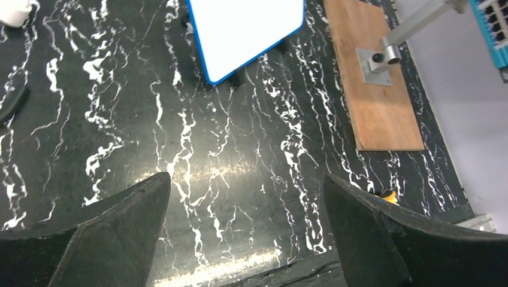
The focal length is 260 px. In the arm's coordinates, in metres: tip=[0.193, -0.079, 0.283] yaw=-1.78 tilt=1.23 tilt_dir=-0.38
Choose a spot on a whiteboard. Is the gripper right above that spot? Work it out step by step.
Whiteboard: at (240, 26)
Where the gripper would land: (170, 209)
Gap right in the image ≈ 0.076 m
Gap up in the image ≈ 0.301 m
Image right, in the arm's axes = (cos(yaw), sin(yaw)) = (cos(-1.78), sin(-1.78)) = (-0.208, -0.978)
Image up, in the arm's axes = (-sin(yaw), cos(yaw)) = (0.978, -0.208)
Move = gap right × image right + gap up × image up = 0.076 × (-0.208, -0.978) + 0.301 × (0.978, -0.208) = (0.279, -0.137) m
Target = tip + move = (0.193, -0.079) + (0.279, -0.137) = (0.472, -0.216) m
Length of the move = √(0.279² + (-0.137)²) = 0.311 m
Lined up (within 0.02 m)? 0.311 ≥ 0.02, so no
